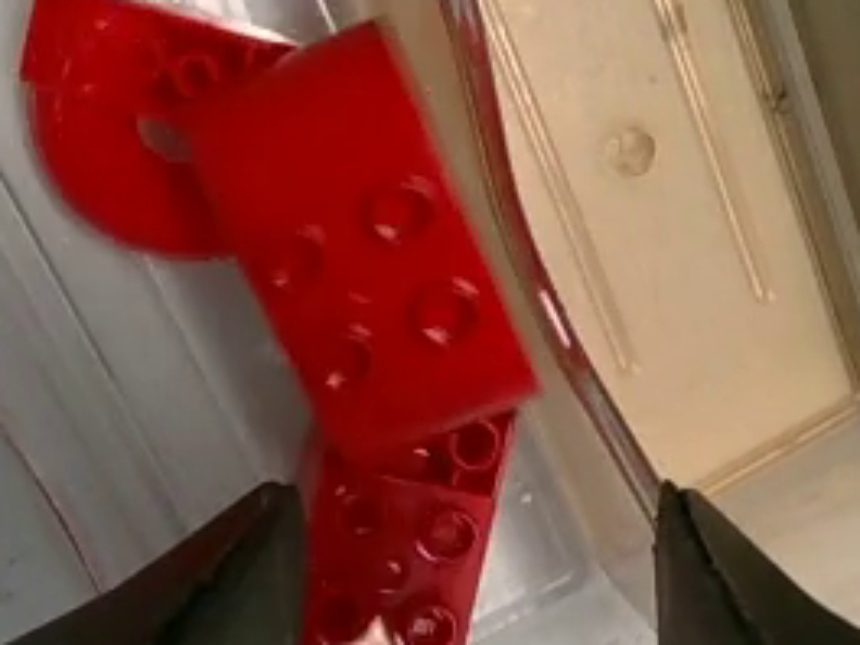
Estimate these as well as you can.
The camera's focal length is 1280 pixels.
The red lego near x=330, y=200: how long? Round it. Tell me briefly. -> Around 2 inches long.
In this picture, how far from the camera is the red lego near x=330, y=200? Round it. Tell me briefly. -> Roughly 7 inches from the viewpoint.
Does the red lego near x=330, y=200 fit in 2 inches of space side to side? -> Yep
